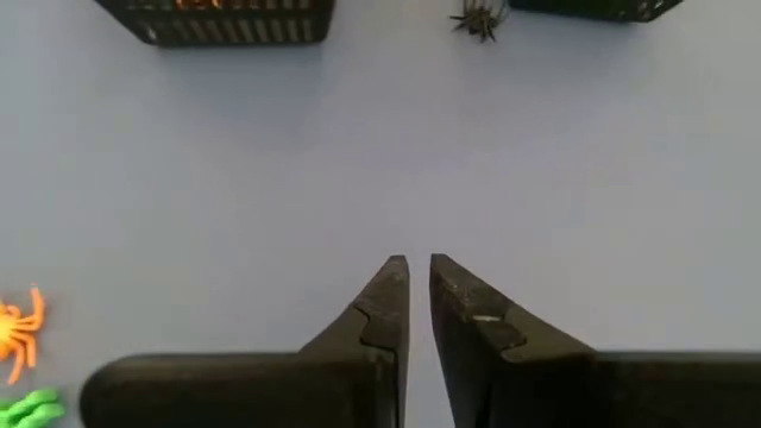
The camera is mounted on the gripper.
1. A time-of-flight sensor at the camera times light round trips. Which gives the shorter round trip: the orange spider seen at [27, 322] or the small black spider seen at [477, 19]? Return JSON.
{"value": "the orange spider"}
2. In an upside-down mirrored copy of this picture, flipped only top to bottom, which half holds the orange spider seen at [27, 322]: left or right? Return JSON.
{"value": "left"}
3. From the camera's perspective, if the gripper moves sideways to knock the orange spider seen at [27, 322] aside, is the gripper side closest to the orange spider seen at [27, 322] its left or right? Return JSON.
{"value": "left"}
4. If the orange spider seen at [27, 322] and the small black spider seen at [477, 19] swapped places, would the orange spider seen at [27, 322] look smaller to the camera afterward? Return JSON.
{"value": "yes"}
